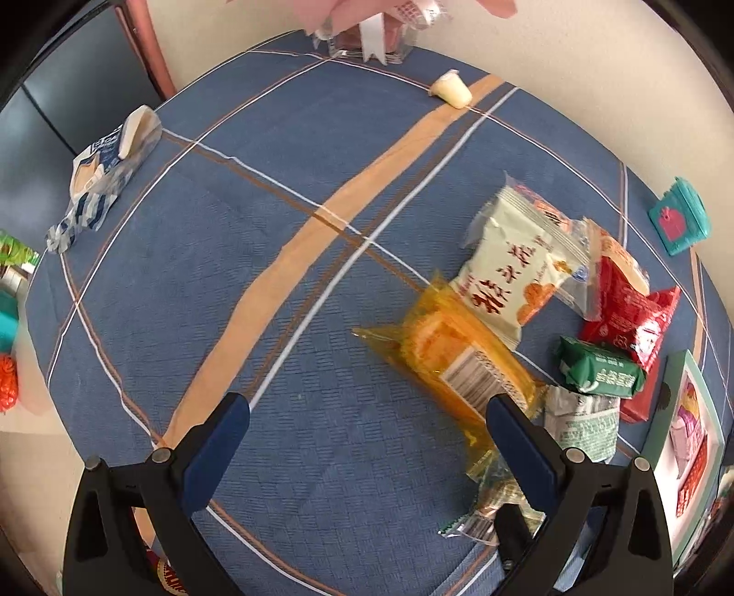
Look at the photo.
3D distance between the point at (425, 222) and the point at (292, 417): 0.157m
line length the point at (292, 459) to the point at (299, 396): 0.039m
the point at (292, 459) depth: 0.149m
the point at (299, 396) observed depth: 0.159m
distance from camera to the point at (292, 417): 0.156m
